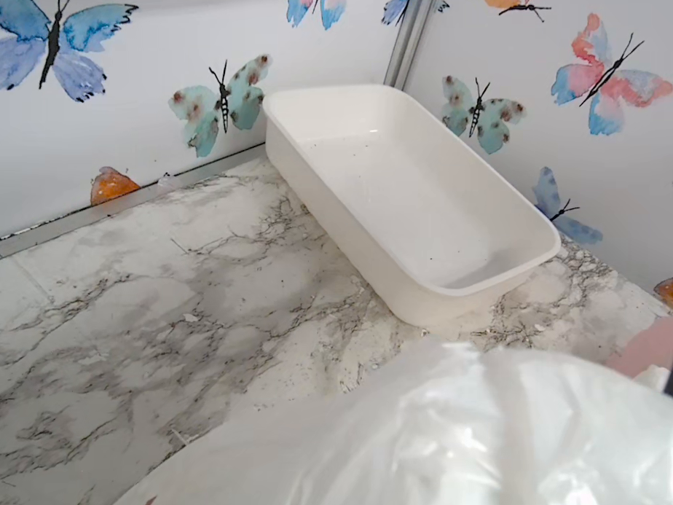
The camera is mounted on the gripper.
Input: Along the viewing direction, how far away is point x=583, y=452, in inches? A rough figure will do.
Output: 3 in from the camera.
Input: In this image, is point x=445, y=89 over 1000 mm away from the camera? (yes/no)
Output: No.
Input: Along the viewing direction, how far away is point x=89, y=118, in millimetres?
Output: The camera is 483 mm from point x=89, y=118.
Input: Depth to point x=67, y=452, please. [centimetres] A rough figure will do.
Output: The depth is 34 cm.
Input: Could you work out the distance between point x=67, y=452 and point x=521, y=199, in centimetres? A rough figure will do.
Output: My estimate is 53 cm.
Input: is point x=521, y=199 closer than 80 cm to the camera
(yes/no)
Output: Yes.
